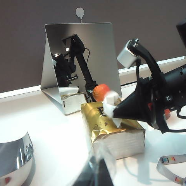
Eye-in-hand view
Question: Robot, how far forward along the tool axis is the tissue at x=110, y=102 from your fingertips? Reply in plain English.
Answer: The tissue at x=110, y=102 is 0.194 m ahead.

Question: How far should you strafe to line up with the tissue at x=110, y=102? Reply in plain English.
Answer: Best guess: 0.002 m to the right.

